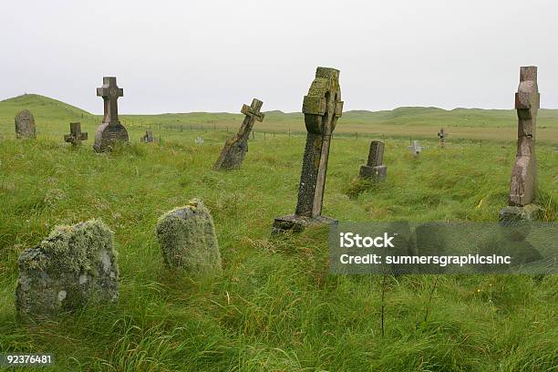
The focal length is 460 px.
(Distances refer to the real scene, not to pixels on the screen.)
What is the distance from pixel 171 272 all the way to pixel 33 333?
128 cm

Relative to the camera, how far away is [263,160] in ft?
54.8

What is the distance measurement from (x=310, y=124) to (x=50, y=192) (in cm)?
407

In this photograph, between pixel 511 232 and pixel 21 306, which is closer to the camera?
pixel 21 306

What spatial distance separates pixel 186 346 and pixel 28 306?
49.2 inches

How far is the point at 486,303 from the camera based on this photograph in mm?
4707

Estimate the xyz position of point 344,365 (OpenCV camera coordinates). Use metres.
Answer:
(0.48, 1.32, 3.37)

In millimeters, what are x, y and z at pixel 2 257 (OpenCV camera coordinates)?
(-2979, 771, 4938)

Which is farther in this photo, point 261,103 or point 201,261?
point 261,103

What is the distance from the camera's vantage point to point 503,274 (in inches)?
213

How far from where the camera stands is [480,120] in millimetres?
77438

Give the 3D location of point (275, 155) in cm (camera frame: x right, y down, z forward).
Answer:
(-13, -121, 1820)

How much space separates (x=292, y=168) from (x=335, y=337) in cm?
1199

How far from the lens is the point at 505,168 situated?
44.9 ft

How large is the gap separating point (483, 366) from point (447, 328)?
1.43 ft

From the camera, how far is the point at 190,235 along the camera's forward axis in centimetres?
453

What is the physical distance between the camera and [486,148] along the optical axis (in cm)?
2103

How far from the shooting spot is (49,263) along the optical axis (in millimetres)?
3508

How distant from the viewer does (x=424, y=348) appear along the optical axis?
356 centimetres

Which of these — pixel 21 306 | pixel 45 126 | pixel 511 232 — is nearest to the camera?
pixel 21 306

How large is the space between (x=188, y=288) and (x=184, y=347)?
912 mm

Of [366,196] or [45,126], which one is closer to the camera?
[366,196]

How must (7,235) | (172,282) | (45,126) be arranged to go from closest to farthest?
1. (172,282)
2. (7,235)
3. (45,126)
